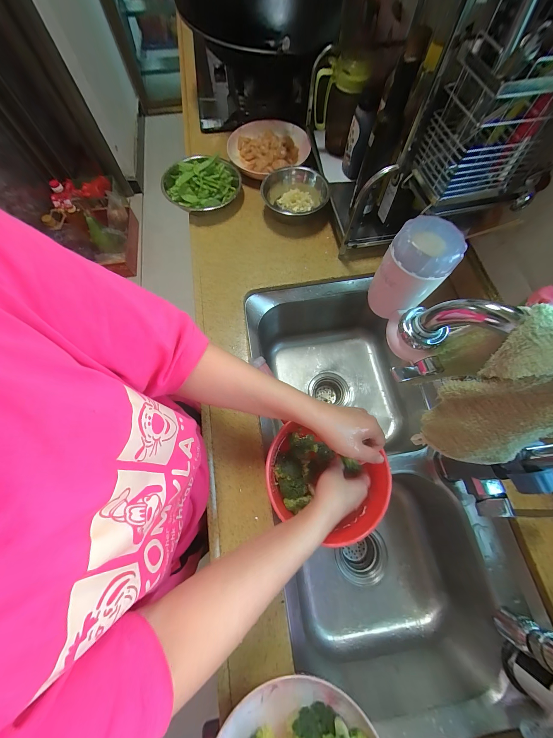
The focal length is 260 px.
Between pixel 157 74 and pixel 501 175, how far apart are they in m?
2.565

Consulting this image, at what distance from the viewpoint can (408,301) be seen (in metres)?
0.278

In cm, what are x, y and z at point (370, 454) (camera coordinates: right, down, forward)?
(11.5, 10.5, 32.0)

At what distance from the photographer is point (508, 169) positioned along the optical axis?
339mm

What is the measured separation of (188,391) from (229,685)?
1.250ft

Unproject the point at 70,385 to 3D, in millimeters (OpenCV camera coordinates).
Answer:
(-132, 11, 168)

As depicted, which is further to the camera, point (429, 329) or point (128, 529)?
point (429, 329)

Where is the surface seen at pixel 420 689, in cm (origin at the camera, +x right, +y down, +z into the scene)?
(21.3, 47.4, 38.6)

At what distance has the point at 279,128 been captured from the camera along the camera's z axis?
2.223ft

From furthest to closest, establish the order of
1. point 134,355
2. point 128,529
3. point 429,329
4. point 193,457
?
point 193,457 → point 429,329 → point 134,355 → point 128,529

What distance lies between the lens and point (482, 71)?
30.7 centimetres

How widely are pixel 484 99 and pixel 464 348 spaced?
267 mm

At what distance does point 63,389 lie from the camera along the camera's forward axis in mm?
162

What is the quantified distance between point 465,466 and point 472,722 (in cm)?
31.6

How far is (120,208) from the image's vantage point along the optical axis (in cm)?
143.5

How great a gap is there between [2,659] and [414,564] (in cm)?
63.9

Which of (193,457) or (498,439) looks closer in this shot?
(498,439)

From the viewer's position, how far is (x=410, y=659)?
436 millimetres

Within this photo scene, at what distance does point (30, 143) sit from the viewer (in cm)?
127.8

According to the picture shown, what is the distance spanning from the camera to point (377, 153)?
1.525 ft

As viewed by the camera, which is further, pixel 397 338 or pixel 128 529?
pixel 397 338

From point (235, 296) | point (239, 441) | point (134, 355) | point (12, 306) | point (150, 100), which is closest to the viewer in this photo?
point (12, 306)

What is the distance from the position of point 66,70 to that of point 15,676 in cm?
204.6
